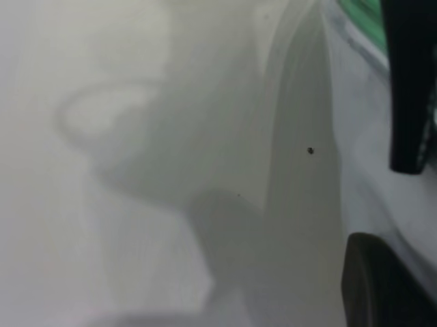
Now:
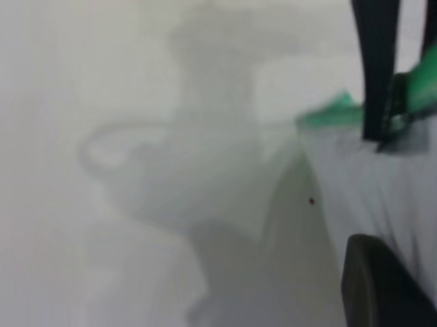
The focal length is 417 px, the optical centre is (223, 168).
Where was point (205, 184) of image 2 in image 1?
[185, 137]
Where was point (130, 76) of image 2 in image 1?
[92, 10]
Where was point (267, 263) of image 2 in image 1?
[256, 223]
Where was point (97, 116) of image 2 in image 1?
[55, 62]
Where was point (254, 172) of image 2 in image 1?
[240, 120]
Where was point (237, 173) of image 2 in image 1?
[222, 123]
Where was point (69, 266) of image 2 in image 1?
[35, 238]
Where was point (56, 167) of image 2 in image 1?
[11, 126]
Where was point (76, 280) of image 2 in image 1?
[44, 254]
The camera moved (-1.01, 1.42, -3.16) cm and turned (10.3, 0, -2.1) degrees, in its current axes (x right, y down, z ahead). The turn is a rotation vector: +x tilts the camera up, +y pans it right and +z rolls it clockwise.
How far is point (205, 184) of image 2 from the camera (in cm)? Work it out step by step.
Match in image 1: (185, 137)
Lens distortion: small
Corrected for the turn = (185, 137) rotated by (-10.3, 0, 2.1) degrees = (185, 211)
Shift in y = 211 − 184 = 27 px
Pixels from centre = 211 − 168 = 43 px
Depth = (focal length × move down − pixels from centre × move ahead) / shift = (417 × 1.42 − 43 × (-3.16)) / 27 = (592.14 − (-135.88)) / 27 = 728.02 / 27 = 27.0 cm
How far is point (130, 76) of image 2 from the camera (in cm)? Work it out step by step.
Match in image 1: (92, 10)
Lens distortion: small
Corrected for the turn = (92, 10) rotated by (-10.3, 0, 2.1) degrees = (103, 87)
Shift in x = 103 − 130 = -27 px
Pixels from centre = 103 − 223 = -120 px
Depth = (focal length × move right − pixels from centre × move ahead) / shift = (417 × (-1.01) − (-120) × (-3.16)) / (-27) = (-421.17 − 379.2) / (-27) = -800.37 / (-27) = 29.6 cm
